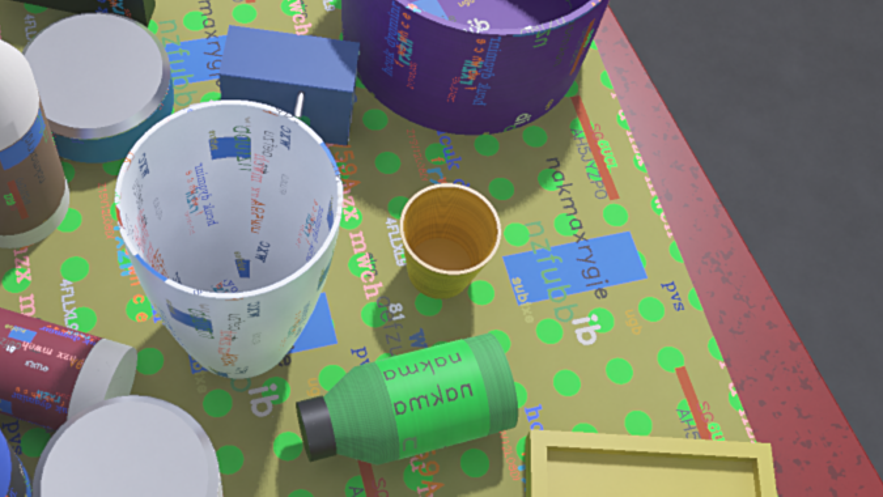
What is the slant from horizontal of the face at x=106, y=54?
0 deg.
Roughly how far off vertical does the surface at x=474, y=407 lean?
51 deg.
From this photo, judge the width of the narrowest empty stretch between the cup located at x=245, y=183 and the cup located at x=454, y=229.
1.9 in.
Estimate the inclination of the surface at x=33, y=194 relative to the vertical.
0 deg.
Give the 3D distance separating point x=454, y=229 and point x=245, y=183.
5.2 in.
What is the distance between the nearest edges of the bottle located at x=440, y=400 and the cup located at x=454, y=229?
1.2 in.
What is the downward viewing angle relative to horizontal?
63 deg.
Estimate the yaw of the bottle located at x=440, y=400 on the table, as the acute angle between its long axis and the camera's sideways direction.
18 deg.
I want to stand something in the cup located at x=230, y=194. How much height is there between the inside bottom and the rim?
5.7 in.
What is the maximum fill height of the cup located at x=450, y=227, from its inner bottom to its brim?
1.8 in.
